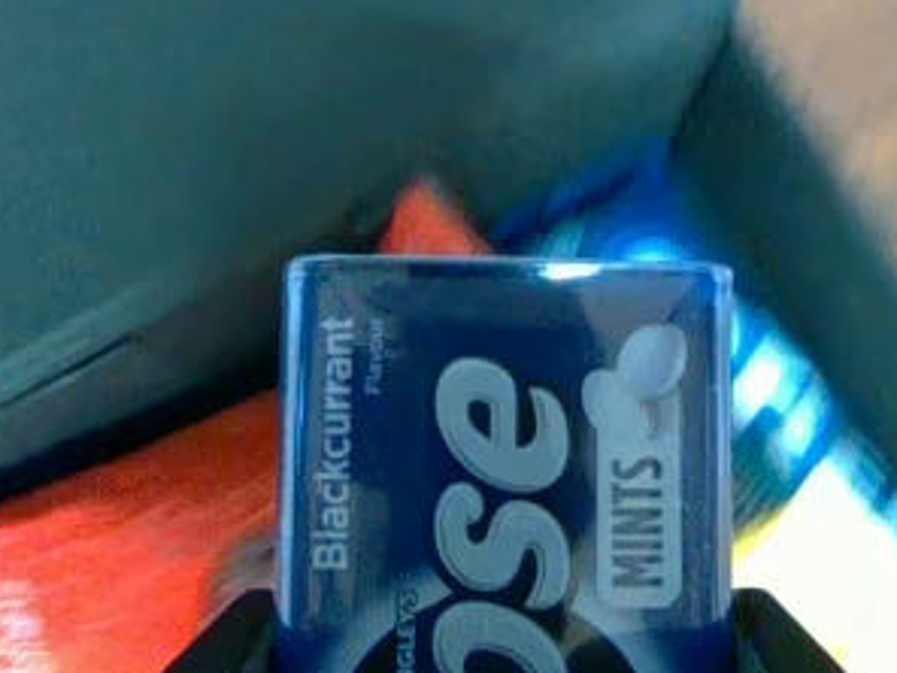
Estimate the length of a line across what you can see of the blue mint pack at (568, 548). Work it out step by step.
Physical size ≈ 3.7 cm
Edge pixels: (280, 548), (728, 548)
Apparent size = 728 - 280 = 448 px
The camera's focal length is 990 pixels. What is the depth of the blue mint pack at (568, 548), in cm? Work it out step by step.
Distance = focal length · physical size / apparent size = 990 · 3.7 / 448 = 8.2 cm
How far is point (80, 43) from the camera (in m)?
0.168
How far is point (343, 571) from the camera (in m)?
0.079
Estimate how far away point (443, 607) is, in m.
0.078
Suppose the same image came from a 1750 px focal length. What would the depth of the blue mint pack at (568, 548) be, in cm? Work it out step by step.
Distance = focal length · physical size / apparent size = 1750 · 3.7 / 448 = 14.5 cm
